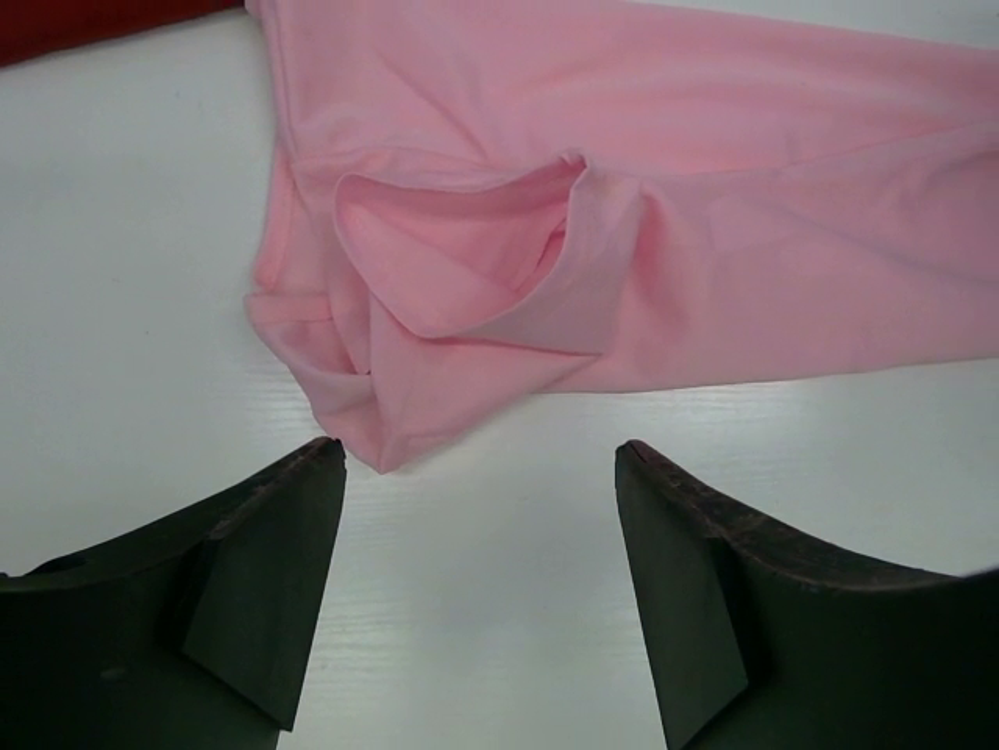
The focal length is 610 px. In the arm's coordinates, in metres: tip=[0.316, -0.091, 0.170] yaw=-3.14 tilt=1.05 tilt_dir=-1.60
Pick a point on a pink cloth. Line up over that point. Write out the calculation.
Pink cloth: at (533, 194)
Spot straight below the gripper: (478, 465)
Offset right in the picture ≈ 0.025 m
Offset up in the picture ≈ 0.123 m
Picture right, in the arm's axes = (cos(yaw), sin(yaw)) = (cos(-3.14), sin(-3.14)) = (-1.000, -0.002)
Picture up, in the arm's axes = (-sin(yaw), cos(yaw)) = (0.002, -1.000)
Move = offset right · picture right + offset up · picture up = 0.025 · (-1.000, -0.002) + 0.123 · (0.002, -1.000) = (-0.025, -0.123) m
Goal = tip + move = (0.316, -0.091) + (-0.025, -0.123) = (0.291, -0.214) m
Length of the move = √((-0.025)² + (-0.123)²) = 0.126 m
Lined up before moving (within 0.02 m)? 0.126 ≥ 0.02, so no
